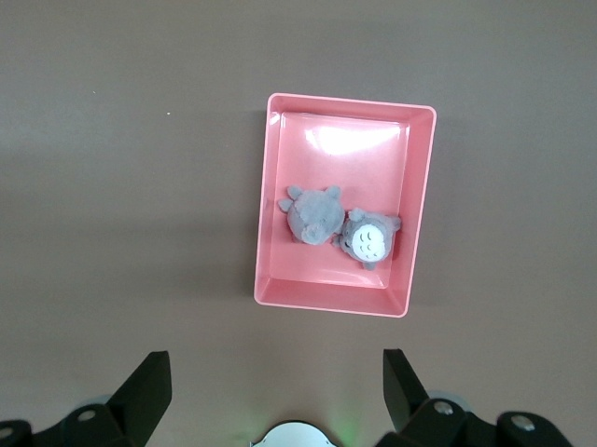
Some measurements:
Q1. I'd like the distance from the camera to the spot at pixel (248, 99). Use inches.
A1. Measured from the camera, the spot at pixel (248, 99) is 23.8 inches away.

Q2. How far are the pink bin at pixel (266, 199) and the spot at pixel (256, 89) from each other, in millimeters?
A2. distance from the pink bin at pixel (266, 199) to the spot at pixel (256, 89) is roughly 189 millimeters

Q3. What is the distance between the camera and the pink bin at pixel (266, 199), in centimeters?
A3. Along the camera's viewing axis, the pink bin at pixel (266, 199) is 57.3 centimeters out.

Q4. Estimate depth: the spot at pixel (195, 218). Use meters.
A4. Measured from the camera, the spot at pixel (195, 218) is 0.646 meters away.

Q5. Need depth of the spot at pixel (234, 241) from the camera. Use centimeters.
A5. From where the picture was taken, the spot at pixel (234, 241) is about 65.1 centimeters away.

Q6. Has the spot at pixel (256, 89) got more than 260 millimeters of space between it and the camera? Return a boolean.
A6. True

